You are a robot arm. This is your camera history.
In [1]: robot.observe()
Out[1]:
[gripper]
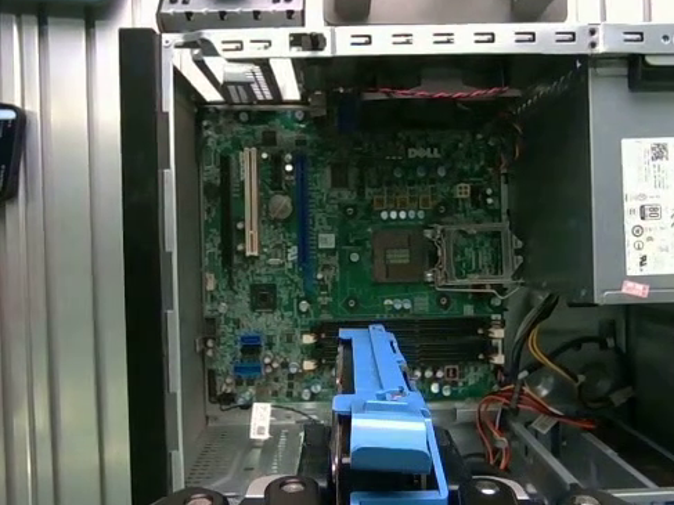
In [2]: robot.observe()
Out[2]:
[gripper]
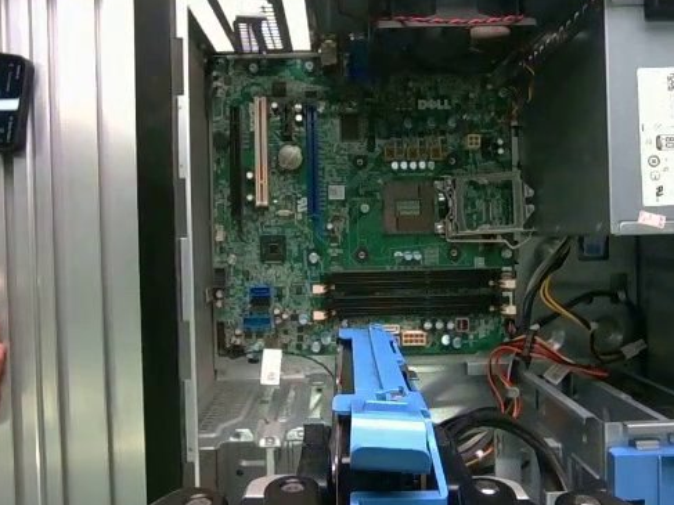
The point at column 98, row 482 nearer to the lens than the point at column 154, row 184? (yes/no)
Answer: no
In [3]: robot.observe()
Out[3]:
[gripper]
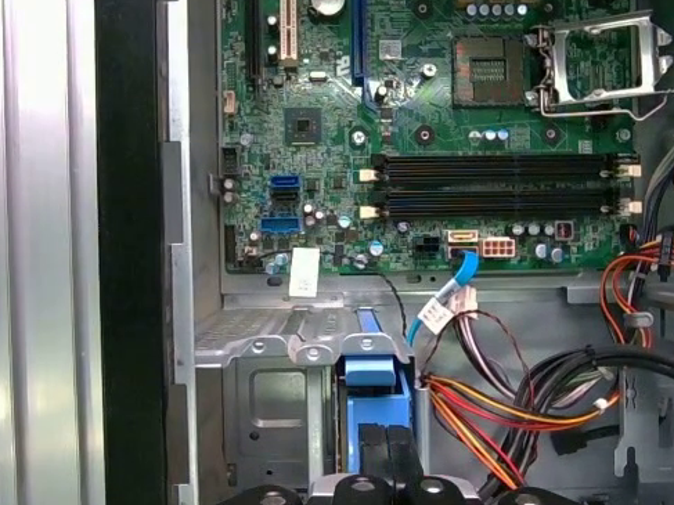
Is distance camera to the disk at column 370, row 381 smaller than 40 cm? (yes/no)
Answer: yes
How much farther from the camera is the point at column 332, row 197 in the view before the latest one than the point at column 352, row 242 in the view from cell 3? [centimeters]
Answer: 12.2 cm
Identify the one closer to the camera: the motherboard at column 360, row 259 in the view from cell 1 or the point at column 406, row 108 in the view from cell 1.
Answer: the point at column 406, row 108 in the view from cell 1
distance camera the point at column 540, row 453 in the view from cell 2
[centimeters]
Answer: 36.5 cm
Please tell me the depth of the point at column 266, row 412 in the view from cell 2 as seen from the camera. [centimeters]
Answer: 36.0 cm
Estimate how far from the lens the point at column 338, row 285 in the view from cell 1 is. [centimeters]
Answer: 44.8 cm
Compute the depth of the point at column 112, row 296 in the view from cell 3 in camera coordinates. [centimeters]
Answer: 16.8 cm
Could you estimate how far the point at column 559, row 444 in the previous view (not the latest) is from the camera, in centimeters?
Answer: 36.4 cm
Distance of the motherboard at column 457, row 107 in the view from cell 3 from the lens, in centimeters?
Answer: 31.9 cm
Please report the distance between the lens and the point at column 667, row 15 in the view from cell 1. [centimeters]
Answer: 45.7 cm
